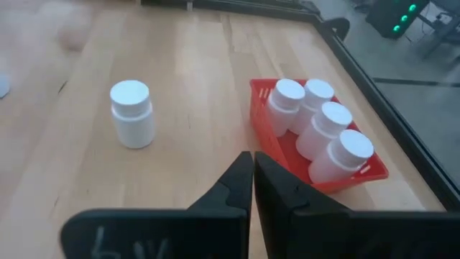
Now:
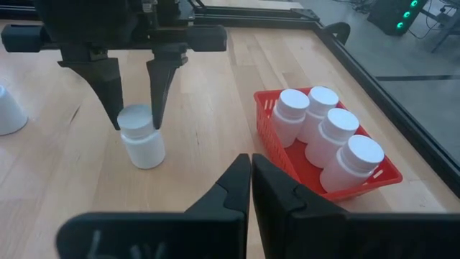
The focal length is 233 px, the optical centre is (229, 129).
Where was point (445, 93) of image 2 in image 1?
[433, 99]
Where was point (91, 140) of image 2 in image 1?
[78, 115]
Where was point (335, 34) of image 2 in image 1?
[334, 29]
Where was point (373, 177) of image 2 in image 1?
[360, 172]
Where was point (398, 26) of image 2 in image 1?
[395, 29]
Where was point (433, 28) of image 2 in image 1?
[428, 34]
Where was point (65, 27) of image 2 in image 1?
moved
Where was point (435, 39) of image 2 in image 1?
[429, 45]
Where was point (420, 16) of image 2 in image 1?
[416, 21]
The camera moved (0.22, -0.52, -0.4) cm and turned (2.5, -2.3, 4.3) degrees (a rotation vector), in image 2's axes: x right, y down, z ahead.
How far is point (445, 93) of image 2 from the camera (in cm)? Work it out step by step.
Match in image 1: (433, 99)
Lens distortion: small
With the camera's turn undone = (433, 99) rotated by (-2.5, 2.3, -4.3) degrees = (446, 92)
Parallax in x = 446 - 445 = 1 px, too small to triangulate
Depth ≈ 210.4 cm
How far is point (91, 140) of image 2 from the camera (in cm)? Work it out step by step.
Match in image 1: (78, 115)
Lens distortion: small
With the camera's turn undone = (78, 115) rotated by (-2.5, 2.3, -4.3) degrees = (91, 136)
Parallax in y = 136 - 140 = -4 px, too small to triangulate
Depth ≈ 29.2 cm
